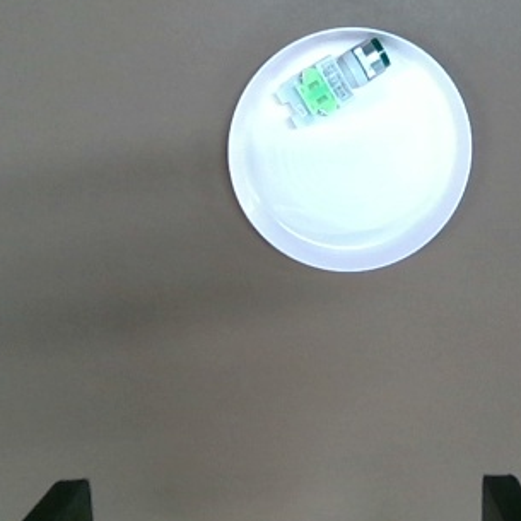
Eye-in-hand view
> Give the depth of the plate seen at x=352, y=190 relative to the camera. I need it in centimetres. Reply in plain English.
Looking through the camera, the plate seen at x=352, y=190 is about 52.2 centimetres away.
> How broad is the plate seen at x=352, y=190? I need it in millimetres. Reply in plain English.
From the image, the width of the plate seen at x=352, y=190 is estimated at 185 millimetres.
